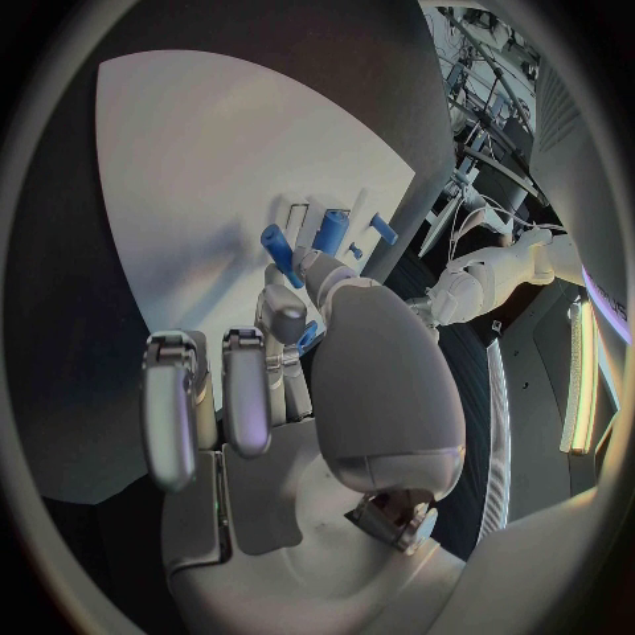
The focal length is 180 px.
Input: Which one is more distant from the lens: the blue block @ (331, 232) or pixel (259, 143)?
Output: The blue block @ (331, 232)
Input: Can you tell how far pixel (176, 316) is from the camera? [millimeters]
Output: 118 millimeters
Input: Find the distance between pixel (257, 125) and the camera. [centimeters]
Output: 7.7 centimeters
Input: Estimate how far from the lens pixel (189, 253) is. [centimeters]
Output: 9.9 centimeters
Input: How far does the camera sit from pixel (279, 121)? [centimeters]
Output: 8.4 centimeters
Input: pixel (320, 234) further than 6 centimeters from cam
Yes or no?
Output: Yes
